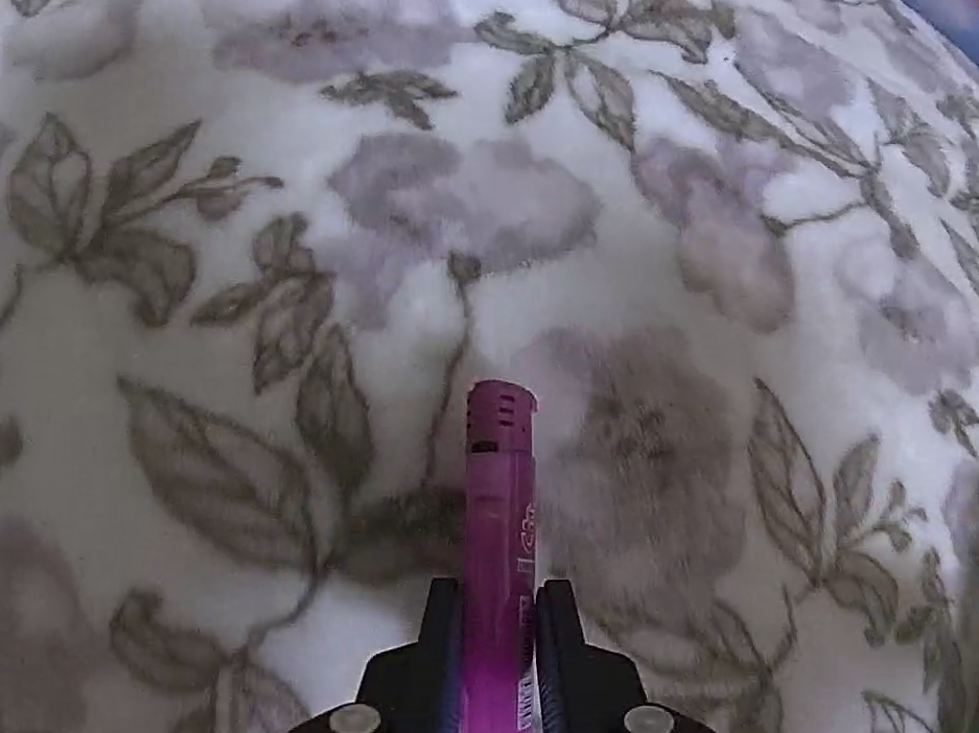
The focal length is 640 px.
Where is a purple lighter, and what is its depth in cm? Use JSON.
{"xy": [500, 411], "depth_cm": 12.6}
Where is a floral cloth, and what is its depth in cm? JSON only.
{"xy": [112, 181], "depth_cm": 13.7}
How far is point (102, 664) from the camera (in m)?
0.115
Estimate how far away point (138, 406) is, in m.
0.129
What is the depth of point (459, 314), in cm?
15.2
